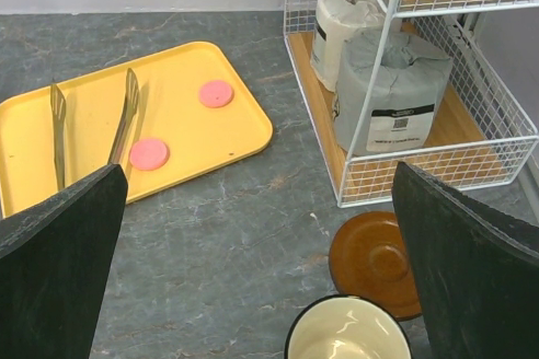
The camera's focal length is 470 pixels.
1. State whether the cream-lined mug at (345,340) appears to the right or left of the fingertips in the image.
right
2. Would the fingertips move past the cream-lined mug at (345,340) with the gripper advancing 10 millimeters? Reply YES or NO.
NO
